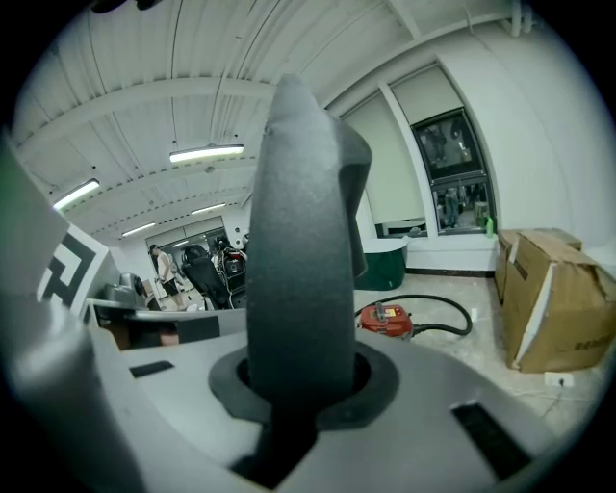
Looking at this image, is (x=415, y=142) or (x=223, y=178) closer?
(x=415, y=142)

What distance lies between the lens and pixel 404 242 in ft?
4.97

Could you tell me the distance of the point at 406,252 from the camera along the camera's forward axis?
146.9 centimetres

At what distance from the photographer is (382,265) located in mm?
1500

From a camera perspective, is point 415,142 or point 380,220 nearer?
point 415,142

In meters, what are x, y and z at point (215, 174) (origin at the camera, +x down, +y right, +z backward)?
(-1.768, -2.242, -2.894)

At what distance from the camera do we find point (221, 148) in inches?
67.43

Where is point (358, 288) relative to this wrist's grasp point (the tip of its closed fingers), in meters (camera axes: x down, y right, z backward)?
(0.454, 0.638, -1.672)

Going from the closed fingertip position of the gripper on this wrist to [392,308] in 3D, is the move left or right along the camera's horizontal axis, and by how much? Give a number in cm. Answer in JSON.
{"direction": "right", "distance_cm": 48.0}

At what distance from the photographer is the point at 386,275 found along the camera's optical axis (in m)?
1.53

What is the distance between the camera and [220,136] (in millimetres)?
1793

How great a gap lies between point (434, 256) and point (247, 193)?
4799 millimetres

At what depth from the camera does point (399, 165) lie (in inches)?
60.46

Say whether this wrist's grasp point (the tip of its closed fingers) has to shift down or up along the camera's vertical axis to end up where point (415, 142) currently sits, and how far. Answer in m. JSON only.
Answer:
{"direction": "up", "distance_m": 1.255}

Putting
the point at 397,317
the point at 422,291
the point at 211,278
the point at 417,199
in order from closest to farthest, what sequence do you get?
1. the point at 397,317
2. the point at 211,278
3. the point at 422,291
4. the point at 417,199

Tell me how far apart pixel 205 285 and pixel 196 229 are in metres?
4.30

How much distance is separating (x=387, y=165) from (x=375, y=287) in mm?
1609

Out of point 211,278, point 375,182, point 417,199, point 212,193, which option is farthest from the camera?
point 212,193

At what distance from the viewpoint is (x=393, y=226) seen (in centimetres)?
227.4

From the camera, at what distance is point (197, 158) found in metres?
2.07

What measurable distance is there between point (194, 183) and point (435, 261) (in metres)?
4.83

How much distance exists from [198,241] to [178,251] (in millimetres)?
819

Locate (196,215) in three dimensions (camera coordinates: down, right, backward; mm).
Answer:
(-1146, -3817, -4161)

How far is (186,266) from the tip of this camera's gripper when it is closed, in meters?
1.50

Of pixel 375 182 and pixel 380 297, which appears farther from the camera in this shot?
pixel 375 182

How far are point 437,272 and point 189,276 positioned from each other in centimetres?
276.8

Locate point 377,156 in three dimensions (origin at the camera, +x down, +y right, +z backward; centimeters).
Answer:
(-127.9, 94.7, -170.5)
